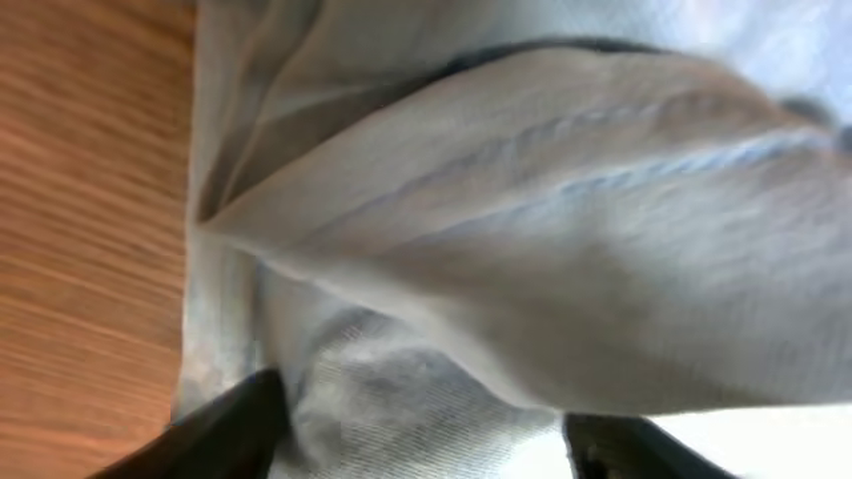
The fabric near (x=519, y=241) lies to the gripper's right.
